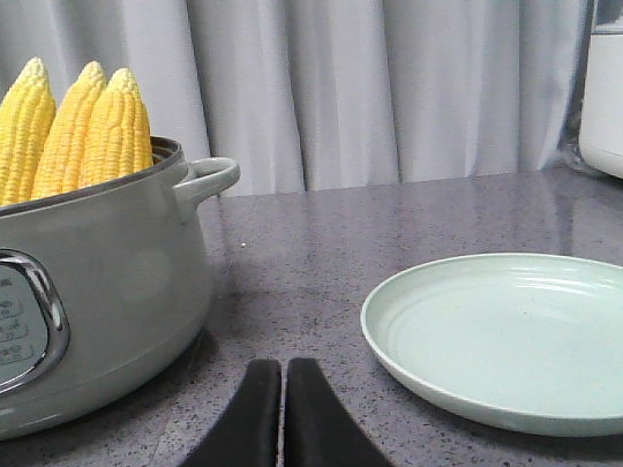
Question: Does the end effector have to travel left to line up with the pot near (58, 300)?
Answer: Yes.

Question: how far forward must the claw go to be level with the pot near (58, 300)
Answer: 15.6 cm.

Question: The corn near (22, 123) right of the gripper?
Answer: No.

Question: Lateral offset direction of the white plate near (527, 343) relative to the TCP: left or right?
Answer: Right.

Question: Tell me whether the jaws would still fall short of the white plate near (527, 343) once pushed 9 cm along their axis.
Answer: Yes.

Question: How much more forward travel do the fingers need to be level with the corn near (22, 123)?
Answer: 33.4 cm.

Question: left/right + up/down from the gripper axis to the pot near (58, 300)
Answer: 10.9 cm to the left, 4.9 cm down.

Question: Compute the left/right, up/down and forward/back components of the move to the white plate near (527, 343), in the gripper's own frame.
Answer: 15.1 cm to the right, 10.2 cm down, 20.6 cm forward.

